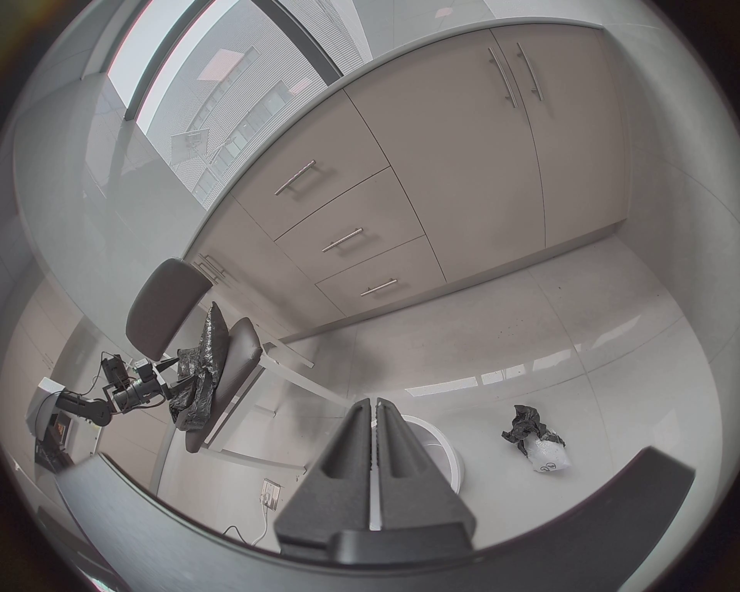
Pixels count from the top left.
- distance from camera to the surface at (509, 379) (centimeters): 47.2
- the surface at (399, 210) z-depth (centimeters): 52.2
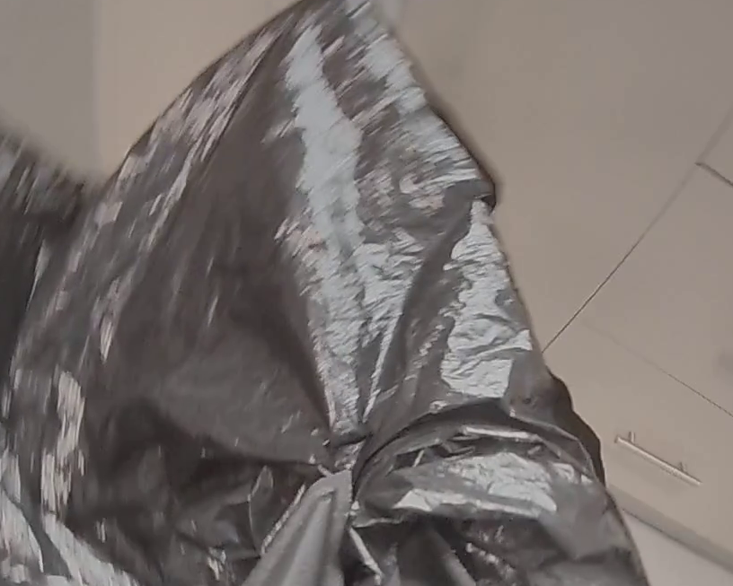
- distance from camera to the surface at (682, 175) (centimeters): 38.4
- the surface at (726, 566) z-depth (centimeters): 71.5
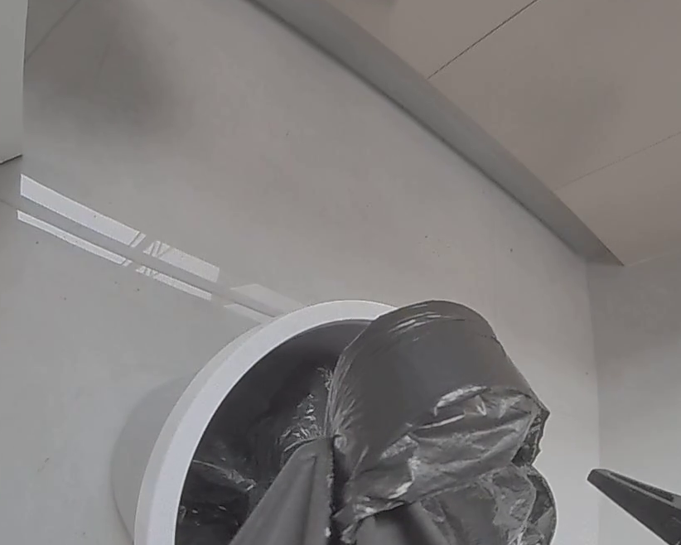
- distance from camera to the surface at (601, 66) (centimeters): 53.1
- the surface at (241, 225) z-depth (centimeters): 48.4
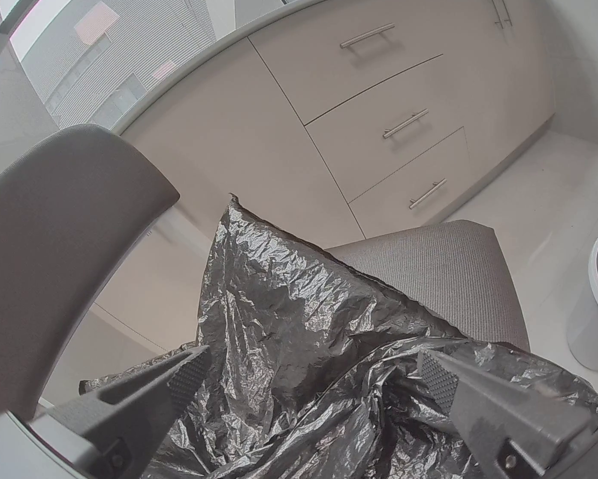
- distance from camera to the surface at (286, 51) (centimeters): 36.8
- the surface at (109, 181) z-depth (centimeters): 23.7
